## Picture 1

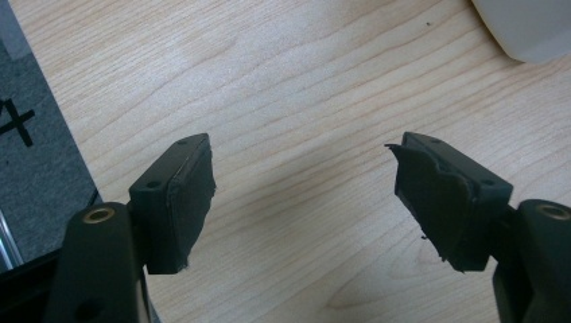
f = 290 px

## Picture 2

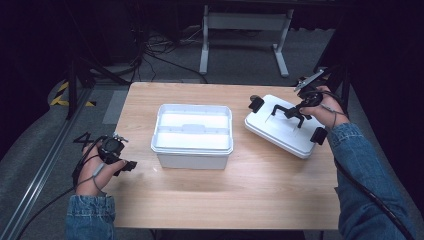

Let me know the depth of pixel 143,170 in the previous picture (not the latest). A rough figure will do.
5 inches
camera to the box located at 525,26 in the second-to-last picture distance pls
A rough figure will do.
5 inches
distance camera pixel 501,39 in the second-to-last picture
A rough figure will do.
5 inches
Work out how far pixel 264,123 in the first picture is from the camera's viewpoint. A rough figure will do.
5 inches
